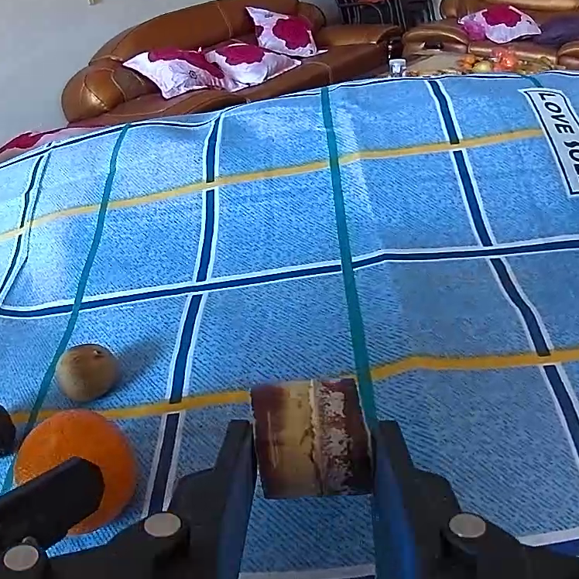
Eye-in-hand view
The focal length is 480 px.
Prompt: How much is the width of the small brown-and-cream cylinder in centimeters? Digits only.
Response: 3

